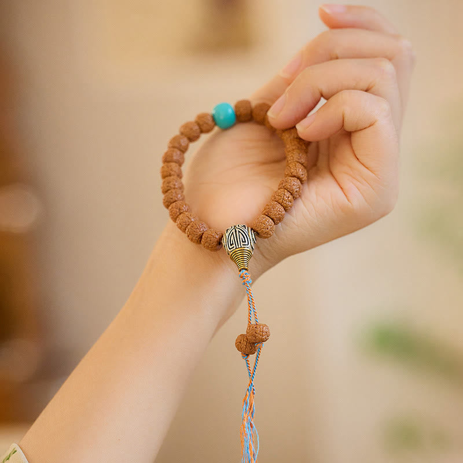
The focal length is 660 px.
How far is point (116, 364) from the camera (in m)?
0.291
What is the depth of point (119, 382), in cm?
28.6
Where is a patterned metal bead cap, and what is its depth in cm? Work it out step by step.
Position in the image: (239, 245)
Edges: (236, 225), (242, 269)
Apparent size = √((242 − 236)² + (269 − 225)²) = 44 px
Physical size ≈ 1.9 cm
Distance = focal length × physical size ÷ apparent size = 660 × 1.9 ÷ 44 = 28.5 cm
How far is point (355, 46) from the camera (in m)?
0.307
